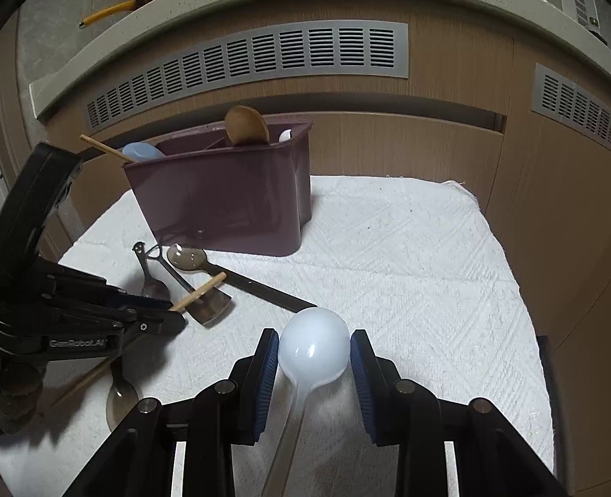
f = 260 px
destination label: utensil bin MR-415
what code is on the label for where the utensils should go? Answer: MR-415
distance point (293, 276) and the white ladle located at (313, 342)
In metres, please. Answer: 0.099 m.
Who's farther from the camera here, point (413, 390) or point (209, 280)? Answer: Point (209, 280).
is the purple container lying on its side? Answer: no, it's standing upright.
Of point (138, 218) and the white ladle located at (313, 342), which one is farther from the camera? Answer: Point (138, 218).
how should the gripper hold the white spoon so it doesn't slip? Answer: close the fingers evenly on both sides and keep a gentle but steady grip while moving it.
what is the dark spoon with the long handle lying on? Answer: the white cloth
